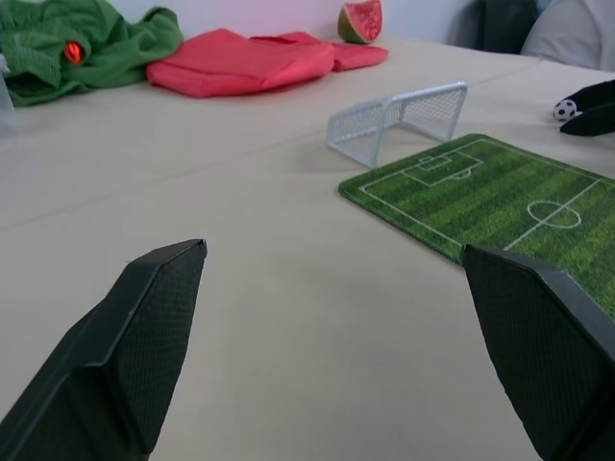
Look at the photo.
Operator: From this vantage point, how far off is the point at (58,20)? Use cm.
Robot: 44.3 cm
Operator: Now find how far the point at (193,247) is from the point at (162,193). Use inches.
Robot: 7.9 in
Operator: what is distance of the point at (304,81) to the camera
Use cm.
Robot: 52.7 cm
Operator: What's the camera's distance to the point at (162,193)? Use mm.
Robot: 277 mm
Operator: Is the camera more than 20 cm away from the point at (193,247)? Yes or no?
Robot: No
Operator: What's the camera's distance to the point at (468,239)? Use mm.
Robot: 233 mm
